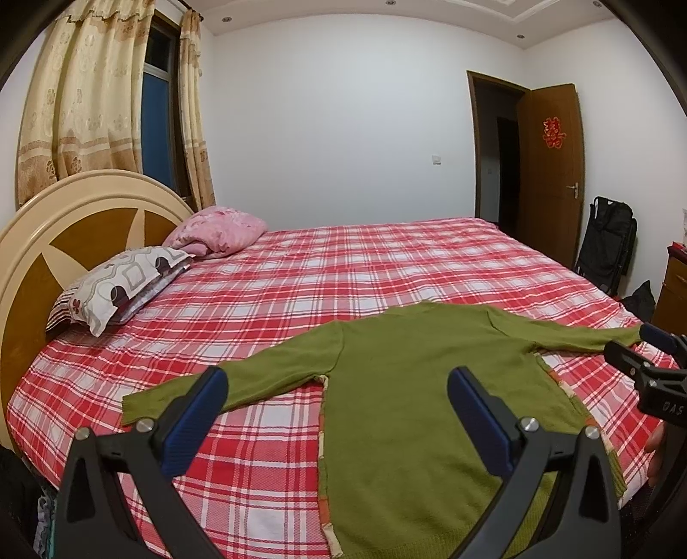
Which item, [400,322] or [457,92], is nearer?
[400,322]

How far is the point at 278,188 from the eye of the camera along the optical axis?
2053 mm

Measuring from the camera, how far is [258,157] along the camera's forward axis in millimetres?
1918

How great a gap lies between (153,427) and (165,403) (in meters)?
0.392

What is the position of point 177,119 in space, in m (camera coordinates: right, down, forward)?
(-1.087, -1.193, 1.263)

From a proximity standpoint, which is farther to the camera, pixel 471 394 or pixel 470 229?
pixel 470 229

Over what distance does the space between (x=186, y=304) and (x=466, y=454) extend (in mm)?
760

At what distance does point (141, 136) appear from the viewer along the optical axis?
1001mm

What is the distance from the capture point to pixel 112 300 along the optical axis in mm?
529

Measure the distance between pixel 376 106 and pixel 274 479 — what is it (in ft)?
8.010

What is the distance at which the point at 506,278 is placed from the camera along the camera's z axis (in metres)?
0.700

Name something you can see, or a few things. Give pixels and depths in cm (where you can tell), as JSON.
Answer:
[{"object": "black bag", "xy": [607, 245]}, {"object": "pink pillow", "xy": [219, 229], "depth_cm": 114.2}, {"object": "red plaid cover", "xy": [343, 275], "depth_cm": 80.5}, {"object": "open door", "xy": [554, 171]}, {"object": "green long-sleeved sweater", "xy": [421, 387], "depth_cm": 37.2}, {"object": "patterned pillow", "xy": [115, 288], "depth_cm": 55.5}]

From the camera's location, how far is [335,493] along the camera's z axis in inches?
9.11

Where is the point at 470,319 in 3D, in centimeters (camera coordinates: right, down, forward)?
(29.2, 5.7, 51.4)

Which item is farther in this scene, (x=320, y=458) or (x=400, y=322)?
(x=400, y=322)

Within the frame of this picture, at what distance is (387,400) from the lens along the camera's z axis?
0.355m

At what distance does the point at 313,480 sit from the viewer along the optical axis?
9.82 inches

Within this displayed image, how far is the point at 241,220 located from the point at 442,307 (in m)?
1.192
